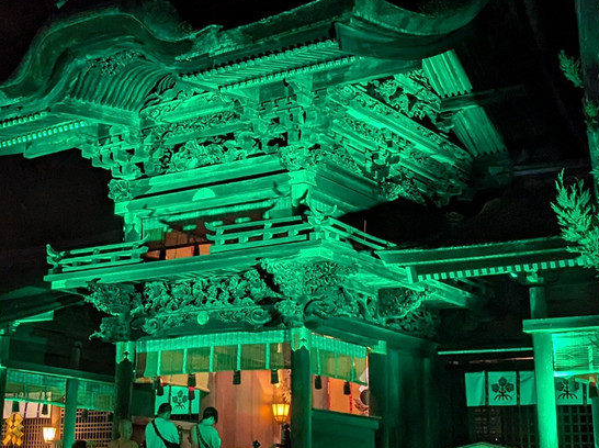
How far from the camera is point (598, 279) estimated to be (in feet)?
46.2

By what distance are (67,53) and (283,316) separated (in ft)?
16.5

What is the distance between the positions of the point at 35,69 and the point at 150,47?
2105 mm

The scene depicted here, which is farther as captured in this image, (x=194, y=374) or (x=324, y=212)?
(x=194, y=374)

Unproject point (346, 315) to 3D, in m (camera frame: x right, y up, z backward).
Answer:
(0.66, -1.31, -14.21)

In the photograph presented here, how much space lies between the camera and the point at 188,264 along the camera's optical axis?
1459 centimetres

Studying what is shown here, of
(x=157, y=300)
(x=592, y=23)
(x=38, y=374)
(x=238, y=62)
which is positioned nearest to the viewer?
(x=592, y=23)

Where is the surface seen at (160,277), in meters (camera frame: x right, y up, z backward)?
(-2.14, -0.82, -14.91)

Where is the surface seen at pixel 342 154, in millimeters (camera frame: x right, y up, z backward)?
(650, 1055, -14656)

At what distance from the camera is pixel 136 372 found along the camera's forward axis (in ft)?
51.4

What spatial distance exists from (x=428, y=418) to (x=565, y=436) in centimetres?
211

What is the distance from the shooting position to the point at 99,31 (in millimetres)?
13699

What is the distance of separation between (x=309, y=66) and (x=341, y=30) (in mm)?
1142

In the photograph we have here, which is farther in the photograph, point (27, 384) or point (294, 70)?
point (27, 384)

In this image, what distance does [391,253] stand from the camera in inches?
547

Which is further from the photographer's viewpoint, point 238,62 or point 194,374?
point 194,374

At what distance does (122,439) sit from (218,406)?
28.4 ft

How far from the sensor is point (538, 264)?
13071 millimetres

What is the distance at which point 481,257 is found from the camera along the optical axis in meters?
13.3

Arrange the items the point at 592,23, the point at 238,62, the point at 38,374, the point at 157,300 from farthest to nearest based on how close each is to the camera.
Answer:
1. the point at 38,374
2. the point at 157,300
3. the point at 238,62
4. the point at 592,23

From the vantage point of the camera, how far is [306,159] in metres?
14.0

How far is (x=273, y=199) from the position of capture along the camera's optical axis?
14.6 meters

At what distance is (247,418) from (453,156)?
660cm
